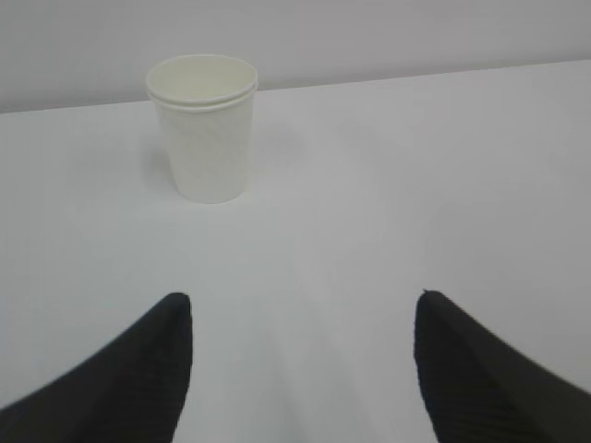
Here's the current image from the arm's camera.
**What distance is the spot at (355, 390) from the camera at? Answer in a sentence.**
Seen from the camera, the spot at (355, 390) lies at a depth of 22.9 cm.

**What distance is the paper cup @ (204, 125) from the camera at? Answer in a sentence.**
Seen from the camera, the paper cup @ (204, 125) lies at a depth of 28.5 cm.

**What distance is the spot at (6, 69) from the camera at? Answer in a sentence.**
Seen from the camera, the spot at (6, 69) lies at a depth of 42.0 cm.

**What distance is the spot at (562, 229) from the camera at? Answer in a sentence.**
Seen from the camera, the spot at (562, 229) lies at a depth of 33.6 cm.

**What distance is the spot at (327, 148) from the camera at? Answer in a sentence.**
Seen from the camera, the spot at (327, 148) lies at a depth of 40.8 cm.

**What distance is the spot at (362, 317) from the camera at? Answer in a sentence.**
Seen from the camera, the spot at (362, 317) lies at a depth of 26.4 cm.

